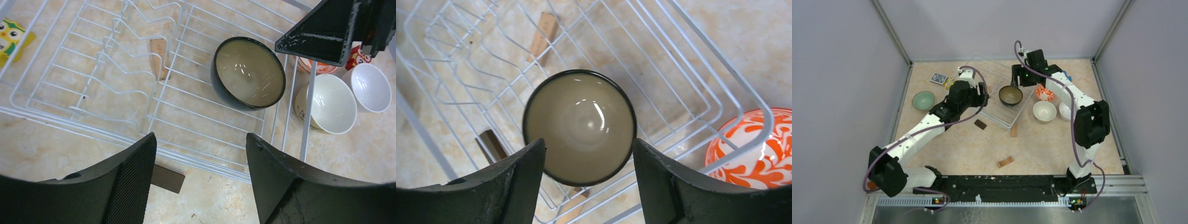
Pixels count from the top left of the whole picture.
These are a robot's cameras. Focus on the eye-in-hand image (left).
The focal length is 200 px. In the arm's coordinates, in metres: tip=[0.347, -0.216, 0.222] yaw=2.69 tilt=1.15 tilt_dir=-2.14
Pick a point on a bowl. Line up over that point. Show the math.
Bowl: at (249, 74)
Spot straight below the gripper: (170, 154)
Gap right in the picture ≈ 0.120 m
Gap up in the picture ≈ 0.130 m
Picture right, in the arm's axes = (cos(yaw), sin(yaw)) = (cos(2.69), sin(2.69)) = (-0.900, 0.436)
Picture up, in the arm's axes = (-sin(yaw), cos(yaw)) = (-0.436, -0.900)
Move = gap right × picture right + gap up × picture up = 0.120 × (-0.900, 0.436) + 0.130 × (-0.436, -0.900) = (-0.165, -0.065) m
New position = tip + move = (0.347, -0.216) + (-0.165, -0.065) = (0.182, -0.281) m
Distance to move = √((-0.165)² + (-0.065)²) = 0.177 m
Lined up to begin with (within 0.02 m)? 0.177 ≥ 0.02, so no
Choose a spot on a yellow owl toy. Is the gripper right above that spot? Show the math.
Yellow owl toy: at (11, 35)
Spot straight below the gripper: (170, 154)
Gap right in the picture ≈ -0.246 m
Gap up in the picture ≈ 0.171 m
Picture right, in the arm's axes = (cos(yaw), sin(yaw)) = (cos(2.69), sin(2.69)) = (-0.900, 0.436)
Picture up, in the arm's axes = (-sin(yaw), cos(yaw)) = (-0.436, -0.900)
Move = gap right × picture right + gap up × picture up = -0.246 × (-0.900, 0.436) + 0.171 × (-0.436, -0.900) = (0.147, -0.261) m
New position = tip + move = (0.347, -0.216) + (0.147, -0.261) = (0.494, -0.477) m
Distance to move = √(0.147² + (-0.261)²) = 0.300 m
Lined up (within 0.02 m)? 0.300 ≥ 0.02, so no
